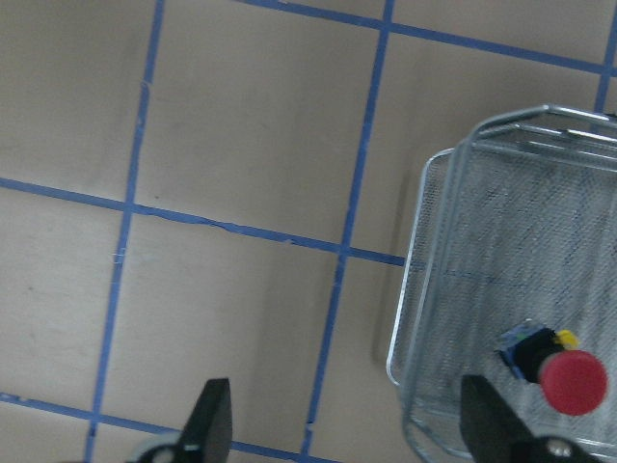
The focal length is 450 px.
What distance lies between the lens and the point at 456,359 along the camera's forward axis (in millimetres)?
486

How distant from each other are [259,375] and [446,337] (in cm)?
21.1

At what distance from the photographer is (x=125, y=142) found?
492 mm

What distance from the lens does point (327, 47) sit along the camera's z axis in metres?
0.48

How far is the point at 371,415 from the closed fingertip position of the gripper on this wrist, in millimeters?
379

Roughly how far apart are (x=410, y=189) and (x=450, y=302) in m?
0.13

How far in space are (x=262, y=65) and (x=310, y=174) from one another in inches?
5.03

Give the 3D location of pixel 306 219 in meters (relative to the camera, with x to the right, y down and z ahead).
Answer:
(-0.005, -0.013, 0.492)

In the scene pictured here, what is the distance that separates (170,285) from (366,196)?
0.787 ft

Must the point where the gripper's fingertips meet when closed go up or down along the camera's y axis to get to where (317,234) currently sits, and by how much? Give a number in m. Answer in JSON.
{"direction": "up", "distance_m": 0.054}

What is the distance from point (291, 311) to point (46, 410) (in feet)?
1.01

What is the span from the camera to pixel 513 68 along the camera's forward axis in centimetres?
47.5

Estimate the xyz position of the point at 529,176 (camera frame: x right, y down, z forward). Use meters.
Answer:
(0.231, -0.059, 0.472)

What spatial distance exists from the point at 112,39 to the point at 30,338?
34.7cm

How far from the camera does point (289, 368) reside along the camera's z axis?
503mm

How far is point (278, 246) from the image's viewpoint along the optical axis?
49.5 cm

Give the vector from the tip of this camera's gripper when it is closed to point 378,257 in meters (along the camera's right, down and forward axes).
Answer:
(0.063, -0.030, 0.332)

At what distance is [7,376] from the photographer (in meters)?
0.51

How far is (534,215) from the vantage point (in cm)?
47.4

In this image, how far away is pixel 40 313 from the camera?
507 mm

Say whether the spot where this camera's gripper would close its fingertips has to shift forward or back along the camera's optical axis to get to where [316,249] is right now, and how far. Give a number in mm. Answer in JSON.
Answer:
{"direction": "forward", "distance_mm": 334}

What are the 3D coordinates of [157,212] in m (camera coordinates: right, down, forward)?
(-0.169, -0.021, 0.496)
